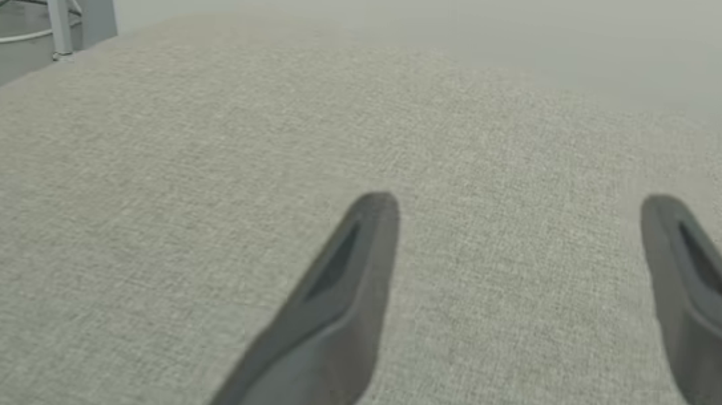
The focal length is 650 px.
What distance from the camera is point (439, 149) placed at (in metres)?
0.322

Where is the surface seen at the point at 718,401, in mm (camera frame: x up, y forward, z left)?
(-23, 66, -39)

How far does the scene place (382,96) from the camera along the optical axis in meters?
0.373

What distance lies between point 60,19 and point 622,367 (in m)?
1.069

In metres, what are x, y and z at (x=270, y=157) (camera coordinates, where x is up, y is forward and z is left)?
(0.021, 0.313, 0.038)

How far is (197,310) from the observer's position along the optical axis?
0.775ft

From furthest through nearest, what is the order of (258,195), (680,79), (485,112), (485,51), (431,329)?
(485,51)
(680,79)
(485,112)
(258,195)
(431,329)

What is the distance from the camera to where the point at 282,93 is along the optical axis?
0.369 metres

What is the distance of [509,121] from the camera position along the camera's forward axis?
35.5 centimetres

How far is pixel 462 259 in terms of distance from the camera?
25.4 cm

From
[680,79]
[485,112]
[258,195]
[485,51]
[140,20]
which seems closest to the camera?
[258,195]

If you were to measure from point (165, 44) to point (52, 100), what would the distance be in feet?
0.287

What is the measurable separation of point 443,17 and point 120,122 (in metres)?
0.485

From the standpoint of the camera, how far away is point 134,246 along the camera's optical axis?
0.862ft

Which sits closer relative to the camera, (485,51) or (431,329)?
(431,329)

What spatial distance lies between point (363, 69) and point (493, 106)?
0.286ft

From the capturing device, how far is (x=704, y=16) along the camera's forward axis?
60.8 centimetres

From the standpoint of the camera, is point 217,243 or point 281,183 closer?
point 217,243

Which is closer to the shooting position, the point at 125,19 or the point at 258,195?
the point at 258,195

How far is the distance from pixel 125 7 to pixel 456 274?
83.7 centimetres

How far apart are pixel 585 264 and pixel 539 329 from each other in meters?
0.043

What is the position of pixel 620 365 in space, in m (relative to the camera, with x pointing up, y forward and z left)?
(-0.057, 0.211, -0.087)

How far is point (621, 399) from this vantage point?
200mm
